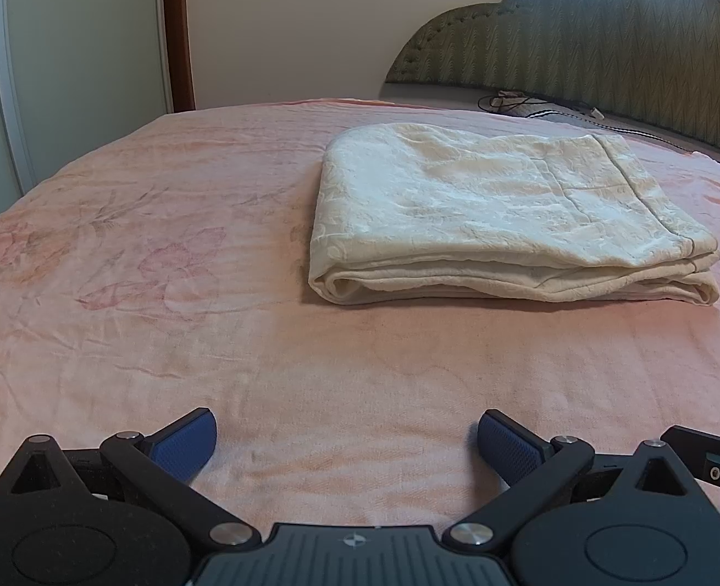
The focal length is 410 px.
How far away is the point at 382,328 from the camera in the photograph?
18.4 centimetres

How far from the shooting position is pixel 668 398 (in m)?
0.146

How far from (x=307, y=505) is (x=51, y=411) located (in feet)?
0.377

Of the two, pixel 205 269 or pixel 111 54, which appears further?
pixel 111 54

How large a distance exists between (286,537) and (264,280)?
16.6 cm

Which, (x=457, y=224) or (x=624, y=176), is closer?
(x=457, y=224)

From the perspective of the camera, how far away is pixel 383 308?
0.196 metres

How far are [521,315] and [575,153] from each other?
0.187m

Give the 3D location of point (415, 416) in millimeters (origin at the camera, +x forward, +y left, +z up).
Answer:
(142, -20, -44)

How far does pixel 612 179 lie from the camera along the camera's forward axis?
0.263 metres

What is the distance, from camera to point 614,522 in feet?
0.176

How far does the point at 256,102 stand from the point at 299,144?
117.0 cm

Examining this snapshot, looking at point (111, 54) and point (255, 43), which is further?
point (255, 43)

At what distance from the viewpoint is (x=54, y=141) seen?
747mm

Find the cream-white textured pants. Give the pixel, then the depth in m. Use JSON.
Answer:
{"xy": [512, 219], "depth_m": 0.204}

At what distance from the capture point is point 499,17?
1.130m

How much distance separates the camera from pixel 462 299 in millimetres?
203

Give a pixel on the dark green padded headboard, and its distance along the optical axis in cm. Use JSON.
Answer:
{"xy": [622, 54], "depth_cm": 111.5}

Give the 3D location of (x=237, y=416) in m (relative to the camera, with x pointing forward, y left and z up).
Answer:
(0.140, 0.045, -0.045)
